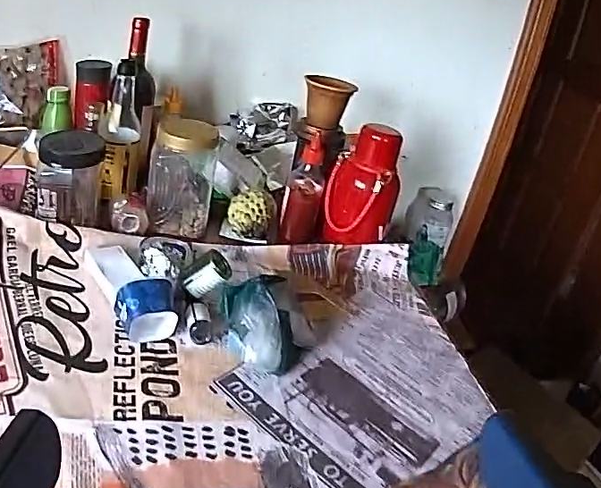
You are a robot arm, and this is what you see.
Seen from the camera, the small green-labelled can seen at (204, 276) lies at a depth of 613 mm.
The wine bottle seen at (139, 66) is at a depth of 781 mm.
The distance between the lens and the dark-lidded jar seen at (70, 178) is 644 mm.
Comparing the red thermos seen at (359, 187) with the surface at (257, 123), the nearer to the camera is the red thermos seen at (359, 187).
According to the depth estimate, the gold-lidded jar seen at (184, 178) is 747 mm from the camera.
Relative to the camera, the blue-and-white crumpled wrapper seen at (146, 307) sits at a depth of 553 mm.
